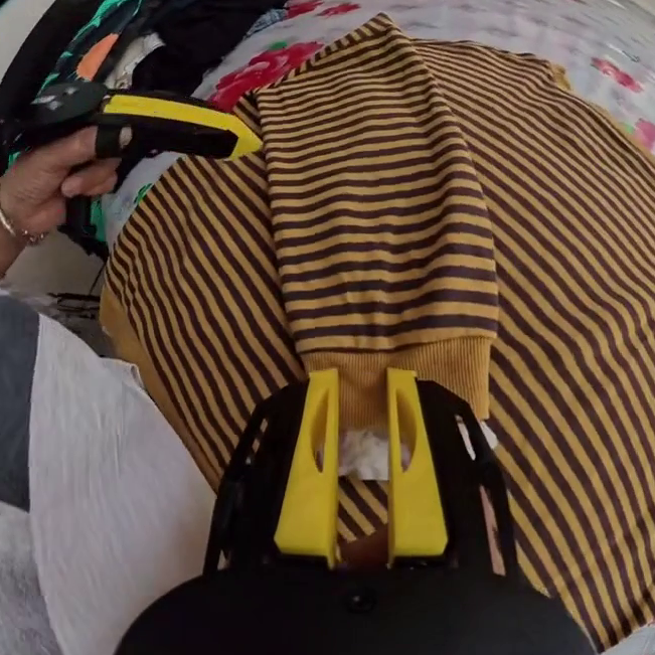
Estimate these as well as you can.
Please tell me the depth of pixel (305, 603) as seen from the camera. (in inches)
1.4 inches

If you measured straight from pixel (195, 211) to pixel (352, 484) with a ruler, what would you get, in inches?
10.7 inches

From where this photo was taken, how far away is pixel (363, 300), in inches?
6.5 inches

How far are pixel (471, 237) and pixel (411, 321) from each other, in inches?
2.4 inches

